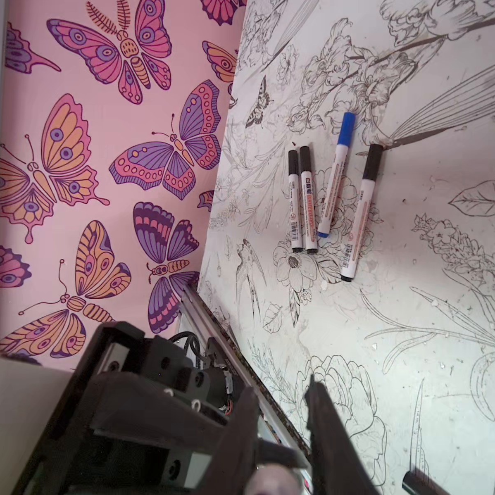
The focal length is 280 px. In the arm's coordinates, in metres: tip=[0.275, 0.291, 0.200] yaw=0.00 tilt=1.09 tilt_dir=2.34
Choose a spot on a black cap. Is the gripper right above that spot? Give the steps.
Black cap: pixel (291, 153)
Where the gripper would land: (485, 349)
Gap right in the picture ≈ -0.197 m
Gap up in the picture ≈ 0.228 m
Picture right, in the arm's axes = (cos(yaw), sin(yaw)) = (cos(0.00), sin(0.00)) = (1.000, 0.000)
Picture up, in the arm's axes = (-sin(yaw), cos(yaw)) = (0.000, 1.000)
Move = gap right × picture right + gap up × picture up = -0.197 × (1.000, 0.000) + 0.228 × (0.000, 1.000) = (-0.197, 0.228) m
New position = tip + move = (0.275, 0.291) + (-0.197, 0.228) = (0.078, 0.519) m
Distance to move = √((-0.197)² + 0.228²) = 0.301 m
Lined up (within 0.02 m)? 0.301 ≥ 0.02, so no
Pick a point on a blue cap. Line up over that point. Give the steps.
Blue cap: pixel (349, 119)
Where the gripper would land: (485, 349)
Gap right in the picture ≈ -0.095 m
Gap up in the picture ≈ 0.223 m
Picture right, in the arm's axes = (cos(yaw), sin(yaw)) = (cos(0.00), sin(0.00)) = (1.000, 0.000)
Picture up, in the arm's axes = (-sin(yaw), cos(yaw)) = (0.000, 1.000)
Move = gap right × picture right + gap up × picture up = -0.095 × (1.000, 0.000) + 0.223 × (0.000, 1.000) = (-0.095, 0.223) m
New position = tip + move = (0.275, 0.291) + (-0.095, 0.223) = (0.180, 0.514) m
Distance to move = √((-0.095)² + 0.223²) = 0.242 m
Lined up before moving (within 0.02 m)? 0.242 ≥ 0.02, so no
